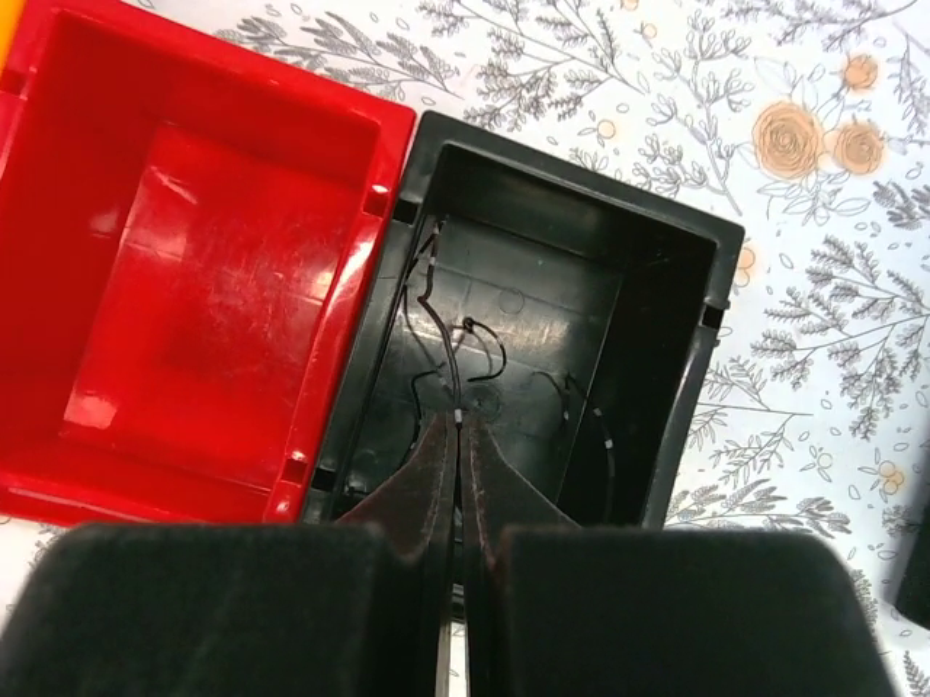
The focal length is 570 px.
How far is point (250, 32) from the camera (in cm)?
25.2
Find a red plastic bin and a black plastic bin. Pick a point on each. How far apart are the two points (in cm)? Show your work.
Red plastic bin: at (198, 188), depth ~ 24.7 cm
Black plastic bin: at (599, 279), depth ~ 27.0 cm
Offset across the image ~ 18.4 cm
Depth offset = 27.0 - 24.7 = 2.3 cm
Straight-line distance = sqrt(offset across the image**2 + depth offset**2) = sqrt(18.4**2 + 2.3**2) = 18.5 cm
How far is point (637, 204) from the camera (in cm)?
19.5
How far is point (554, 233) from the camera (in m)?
0.242
